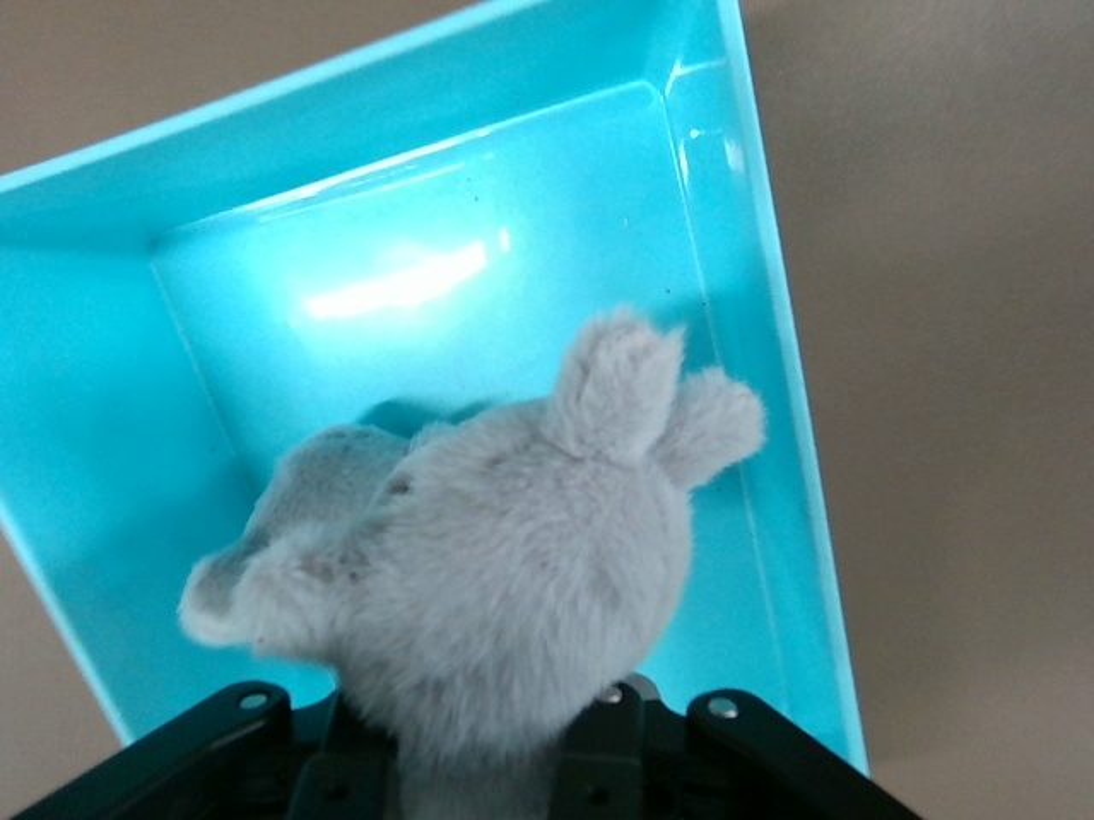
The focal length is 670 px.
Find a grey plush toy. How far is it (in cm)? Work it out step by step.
Position in the image: (488, 566)
Edge pixels: (356, 707), (662, 331)
Size in the image = √((662 - 356)² + (707 - 331)²) = 485 px
Real size ≈ 8.3 cm
Depth = focal length · real size / size in the image = 670 · 8.3 / 485 = 11.5 cm
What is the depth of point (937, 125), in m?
0.233
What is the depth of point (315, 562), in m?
0.109
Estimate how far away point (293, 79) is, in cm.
15.5
